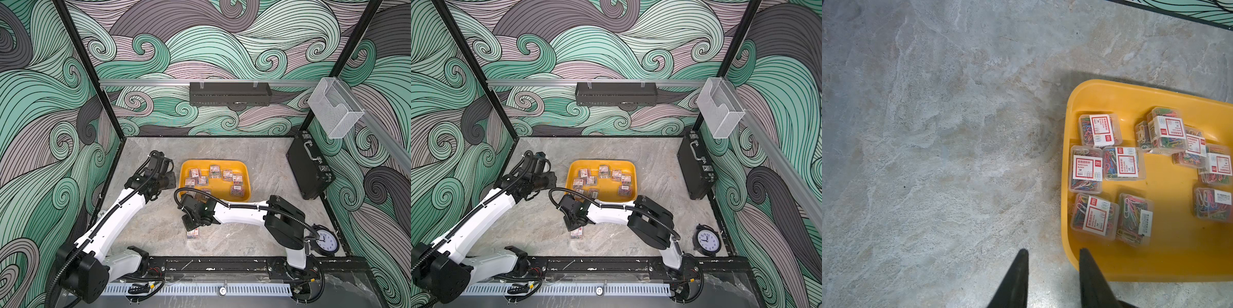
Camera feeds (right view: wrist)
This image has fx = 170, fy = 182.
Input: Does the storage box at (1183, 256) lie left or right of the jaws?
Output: right
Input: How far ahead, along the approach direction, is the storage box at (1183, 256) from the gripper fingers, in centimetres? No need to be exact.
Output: 12 cm
